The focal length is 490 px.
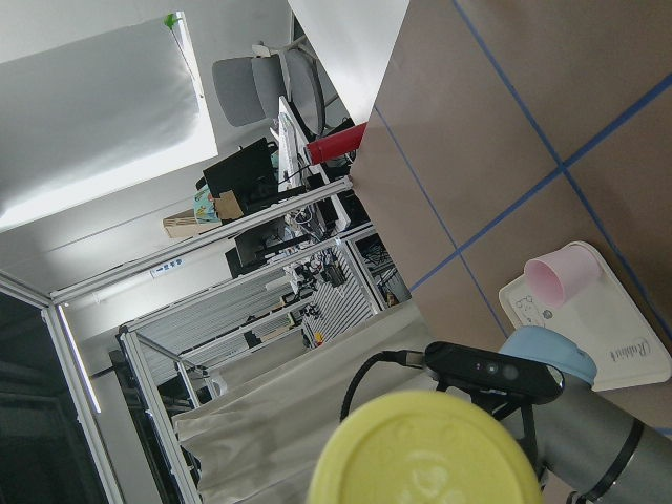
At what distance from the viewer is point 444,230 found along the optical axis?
1.09 meters

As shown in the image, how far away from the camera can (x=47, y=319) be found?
1.27 metres

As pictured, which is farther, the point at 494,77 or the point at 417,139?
the point at 417,139

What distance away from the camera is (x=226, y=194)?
2228 mm

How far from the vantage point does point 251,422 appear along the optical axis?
70.54 inches

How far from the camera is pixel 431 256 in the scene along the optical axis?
1.21 metres

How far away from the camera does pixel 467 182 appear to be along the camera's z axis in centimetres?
91.9

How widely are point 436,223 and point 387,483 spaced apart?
990 mm

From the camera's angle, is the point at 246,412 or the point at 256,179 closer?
the point at 246,412

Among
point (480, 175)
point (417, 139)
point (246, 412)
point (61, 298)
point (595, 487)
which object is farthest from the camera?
point (246, 412)

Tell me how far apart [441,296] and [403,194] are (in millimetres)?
279

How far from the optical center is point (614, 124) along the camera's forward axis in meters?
0.58

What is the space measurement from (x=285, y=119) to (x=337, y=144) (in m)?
1.06

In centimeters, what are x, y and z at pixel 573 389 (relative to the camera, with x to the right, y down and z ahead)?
(19.0, 11.2, 39.1)

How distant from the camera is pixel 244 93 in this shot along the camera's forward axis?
309.5 centimetres

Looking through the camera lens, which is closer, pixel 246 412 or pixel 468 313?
pixel 468 313

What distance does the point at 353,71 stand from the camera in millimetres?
1422

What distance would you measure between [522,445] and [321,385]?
1.59 meters

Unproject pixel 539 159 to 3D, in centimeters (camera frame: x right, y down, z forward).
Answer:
(29.9, -13.6, 72.1)

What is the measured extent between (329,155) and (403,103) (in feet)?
1.34

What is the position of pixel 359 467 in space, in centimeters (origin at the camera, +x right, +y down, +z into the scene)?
(0.7, 6.8, 15.2)

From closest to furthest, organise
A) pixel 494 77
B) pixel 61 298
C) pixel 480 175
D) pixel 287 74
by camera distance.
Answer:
pixel 494 77, pixel 480 175, pixel 61 298, pixel 287 74

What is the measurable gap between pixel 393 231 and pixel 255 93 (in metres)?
2.12
